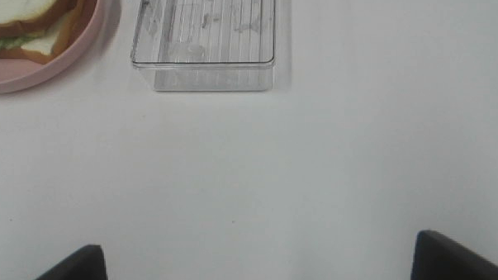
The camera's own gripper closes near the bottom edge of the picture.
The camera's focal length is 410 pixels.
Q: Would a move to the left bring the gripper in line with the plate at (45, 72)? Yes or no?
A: Yes
